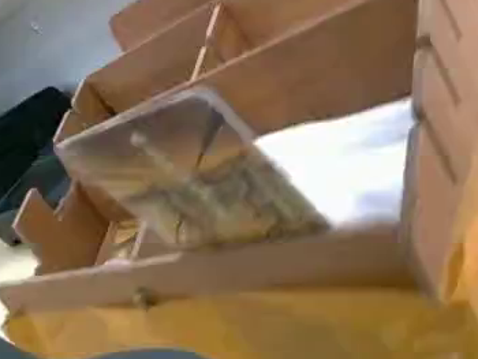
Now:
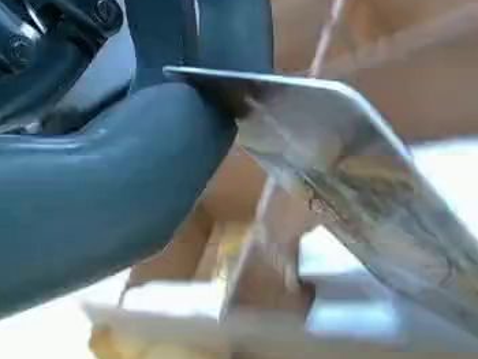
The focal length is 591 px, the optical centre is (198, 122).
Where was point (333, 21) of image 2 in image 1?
[208, 39]
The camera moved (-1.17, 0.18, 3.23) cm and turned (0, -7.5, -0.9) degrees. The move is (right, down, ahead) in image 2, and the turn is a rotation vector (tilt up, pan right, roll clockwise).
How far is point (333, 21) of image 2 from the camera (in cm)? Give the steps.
Match in image 1: (208, 39)
Lens distortion: small
Corrected for the turn = (208, 39) rotated by (0, 7.5, 0.9) degrees = (287, 39)
Disparity in x = 287 − 333 = -46 px
Pixels from centre = 287 − 198 = 89 px
Depth = (focal length × move right − pixels from centre × move ahead) / disparity = (591 × (-1.17) − 89 × 3.23) / (-46) = (-691.47 − 287.47) / (-46) = -978.94 / (-46) = 21.3 cm
